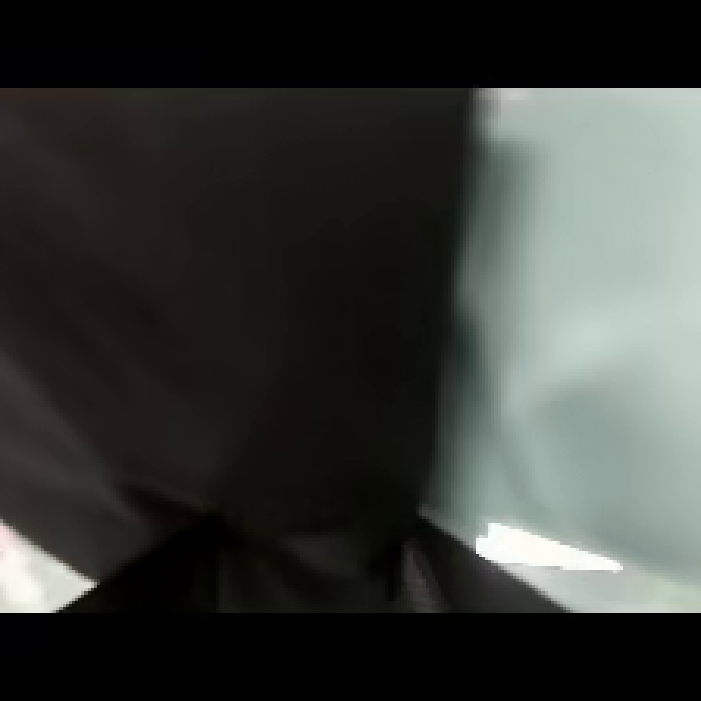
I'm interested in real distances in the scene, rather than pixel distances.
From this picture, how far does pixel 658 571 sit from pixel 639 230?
0.063 meters

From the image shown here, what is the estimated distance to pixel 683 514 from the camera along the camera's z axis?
0.396 ft

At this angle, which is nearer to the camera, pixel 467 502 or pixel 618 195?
pixel 618 195

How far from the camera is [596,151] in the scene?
0.343ft

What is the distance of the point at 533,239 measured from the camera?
0.117m

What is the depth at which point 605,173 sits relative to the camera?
0.105 m

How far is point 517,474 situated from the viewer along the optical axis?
0.141 m

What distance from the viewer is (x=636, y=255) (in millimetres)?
107

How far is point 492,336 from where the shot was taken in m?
0.131

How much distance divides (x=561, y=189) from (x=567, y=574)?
0.077 metres

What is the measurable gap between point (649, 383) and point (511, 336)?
24 millimetres

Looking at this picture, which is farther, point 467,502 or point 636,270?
point 467,502

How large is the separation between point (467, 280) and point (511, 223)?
0.014 meters

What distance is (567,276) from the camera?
0.116 meters

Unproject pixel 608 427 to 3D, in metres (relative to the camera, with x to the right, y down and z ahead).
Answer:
(0.052, 0.006, 0.122)

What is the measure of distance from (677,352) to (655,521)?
0.107 feet

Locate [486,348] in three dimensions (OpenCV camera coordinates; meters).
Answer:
(0.034, -0.008, 0.133)

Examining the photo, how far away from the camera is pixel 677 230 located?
0.102 m

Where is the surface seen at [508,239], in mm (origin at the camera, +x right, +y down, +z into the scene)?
(34, -25, 120)
